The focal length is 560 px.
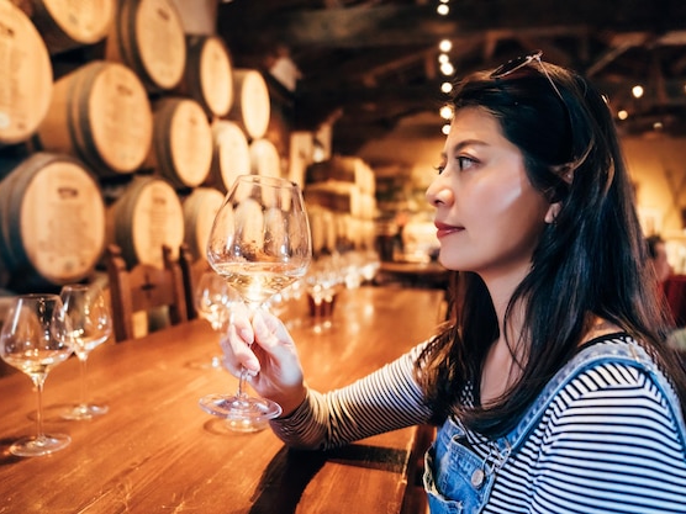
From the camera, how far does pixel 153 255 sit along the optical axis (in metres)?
3.13

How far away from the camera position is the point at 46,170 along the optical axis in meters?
2.28

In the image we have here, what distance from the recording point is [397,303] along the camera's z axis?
3294 millimetres

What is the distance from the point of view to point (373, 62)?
7220mm

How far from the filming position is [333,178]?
293 inches

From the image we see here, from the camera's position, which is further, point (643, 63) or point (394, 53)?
point (643, 63)

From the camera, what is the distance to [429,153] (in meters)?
11.6

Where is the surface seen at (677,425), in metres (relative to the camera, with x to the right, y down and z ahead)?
(0.37, 0.19, 0.62)

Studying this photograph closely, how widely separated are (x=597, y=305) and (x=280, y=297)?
139cm

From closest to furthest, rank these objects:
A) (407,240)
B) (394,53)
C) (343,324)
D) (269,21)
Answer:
1. (343,324)
2. (269,21)
3. (394,53)
4. (407,240)

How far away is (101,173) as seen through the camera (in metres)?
2.84

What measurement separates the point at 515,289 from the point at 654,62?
24.4ft

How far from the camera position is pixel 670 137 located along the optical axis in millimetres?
10887

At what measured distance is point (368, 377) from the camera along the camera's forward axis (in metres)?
1.14

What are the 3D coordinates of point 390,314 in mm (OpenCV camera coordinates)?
(234, 287, 2763)

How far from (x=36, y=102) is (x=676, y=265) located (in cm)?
915

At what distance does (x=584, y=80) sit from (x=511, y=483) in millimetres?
610

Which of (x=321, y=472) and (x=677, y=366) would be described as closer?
(x=677, y=366)

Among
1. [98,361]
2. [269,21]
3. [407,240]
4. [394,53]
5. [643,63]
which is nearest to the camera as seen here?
[98,361]

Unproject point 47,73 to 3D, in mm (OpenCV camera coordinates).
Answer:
(-1199, -746, 2240)

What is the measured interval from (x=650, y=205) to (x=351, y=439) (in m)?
11.8

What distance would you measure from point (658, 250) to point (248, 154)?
3444 millimetres

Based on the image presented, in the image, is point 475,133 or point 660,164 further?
point 660,164
